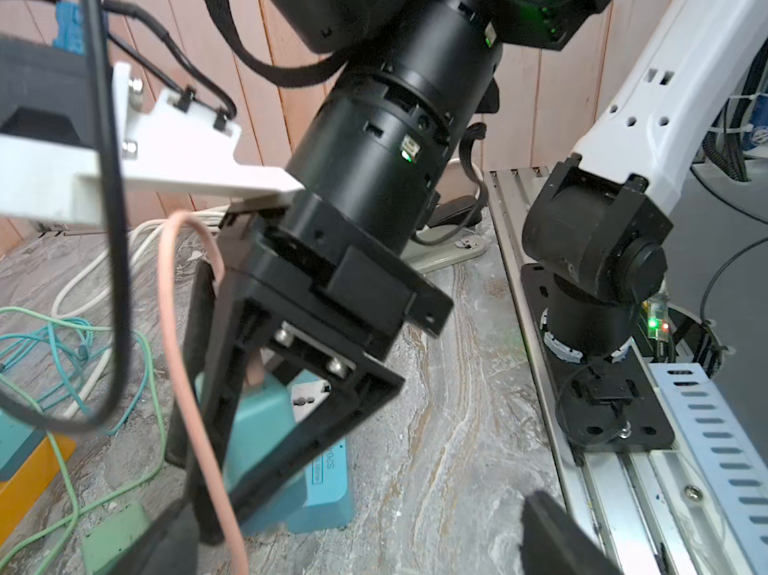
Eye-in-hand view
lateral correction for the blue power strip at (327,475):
Left.
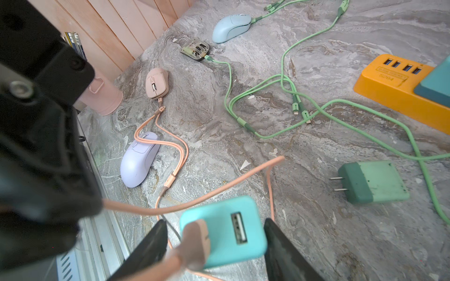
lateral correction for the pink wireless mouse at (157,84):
Left.
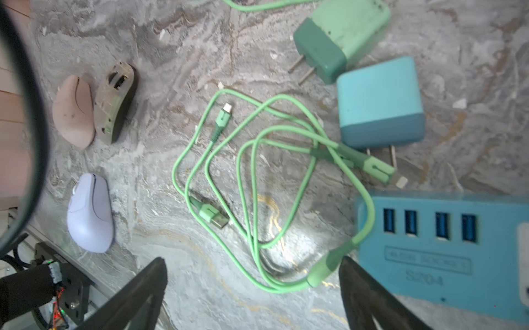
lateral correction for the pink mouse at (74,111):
Left.
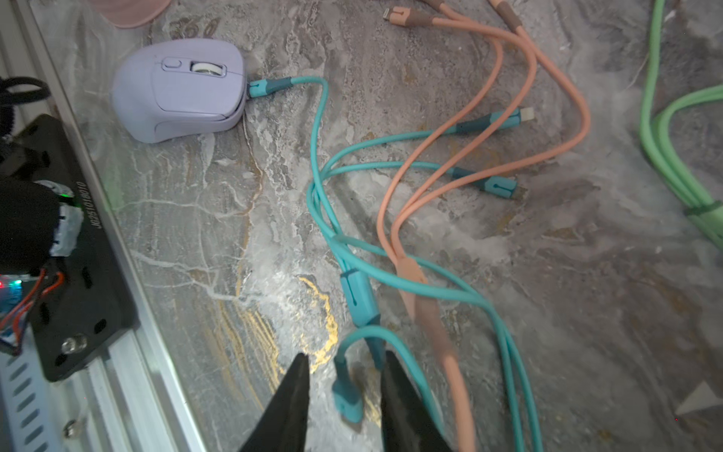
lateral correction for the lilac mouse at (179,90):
Left.
